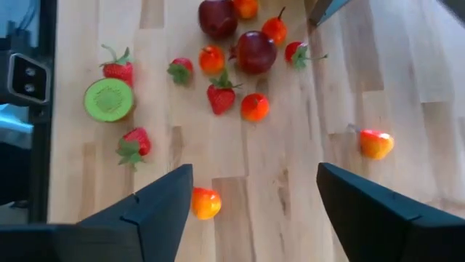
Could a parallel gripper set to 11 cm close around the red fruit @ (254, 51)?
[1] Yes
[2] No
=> 1
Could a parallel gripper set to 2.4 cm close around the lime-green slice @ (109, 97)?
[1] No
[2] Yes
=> 1
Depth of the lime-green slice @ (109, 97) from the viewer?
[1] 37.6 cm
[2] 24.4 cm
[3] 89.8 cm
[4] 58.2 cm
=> 2
